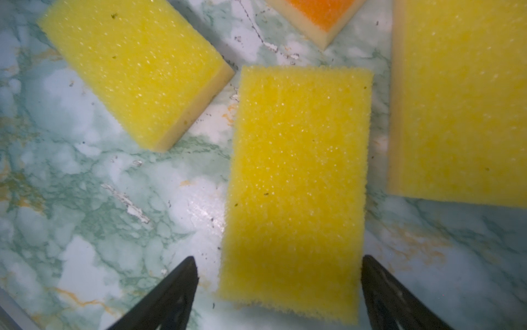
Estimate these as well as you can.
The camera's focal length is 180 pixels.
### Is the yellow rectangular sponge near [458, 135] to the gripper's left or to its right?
right

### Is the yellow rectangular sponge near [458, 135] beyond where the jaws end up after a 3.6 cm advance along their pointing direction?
no

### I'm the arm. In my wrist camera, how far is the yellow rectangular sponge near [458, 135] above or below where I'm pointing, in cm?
up 5.8 cm

